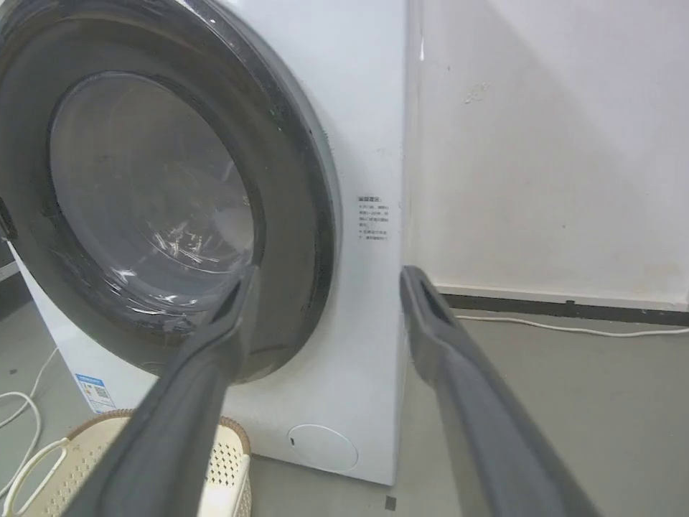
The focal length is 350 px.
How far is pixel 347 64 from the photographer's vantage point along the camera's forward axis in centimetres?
31.6

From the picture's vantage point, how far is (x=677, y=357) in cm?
76.6

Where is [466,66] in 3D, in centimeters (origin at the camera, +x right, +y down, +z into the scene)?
(24.6, -38.3, 74.3)

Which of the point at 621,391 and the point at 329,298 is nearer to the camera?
the point at 329,298

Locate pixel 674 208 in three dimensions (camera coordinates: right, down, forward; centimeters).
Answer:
(69.2, -10.4, 75.6)

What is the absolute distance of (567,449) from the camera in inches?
23.49

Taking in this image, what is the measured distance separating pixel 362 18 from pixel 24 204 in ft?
1.607

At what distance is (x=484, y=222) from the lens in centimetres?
85.3

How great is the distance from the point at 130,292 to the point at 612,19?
0.945 m

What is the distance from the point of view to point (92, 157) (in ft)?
1.485

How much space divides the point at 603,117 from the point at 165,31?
0.788 m

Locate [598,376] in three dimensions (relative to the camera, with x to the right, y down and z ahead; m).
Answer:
(0.535, 0.248, 0.737)

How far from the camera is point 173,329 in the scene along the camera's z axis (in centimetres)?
45.7

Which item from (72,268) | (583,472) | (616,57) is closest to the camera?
(72,268)

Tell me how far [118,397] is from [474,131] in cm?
89.1

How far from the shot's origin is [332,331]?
0.433 m

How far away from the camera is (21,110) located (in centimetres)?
40.1

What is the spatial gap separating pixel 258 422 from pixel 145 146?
43.3 centimetres

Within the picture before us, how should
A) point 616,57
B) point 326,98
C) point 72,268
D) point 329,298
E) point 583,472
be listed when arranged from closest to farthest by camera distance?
point 326,98
point 329,298
point 72,268
point 583,472
point 616,57

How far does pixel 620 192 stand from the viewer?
0.768 m

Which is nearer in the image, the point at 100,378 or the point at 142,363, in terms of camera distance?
the point at 142,363

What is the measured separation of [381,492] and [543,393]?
0.392m

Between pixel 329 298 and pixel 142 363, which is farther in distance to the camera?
pixel 142 363
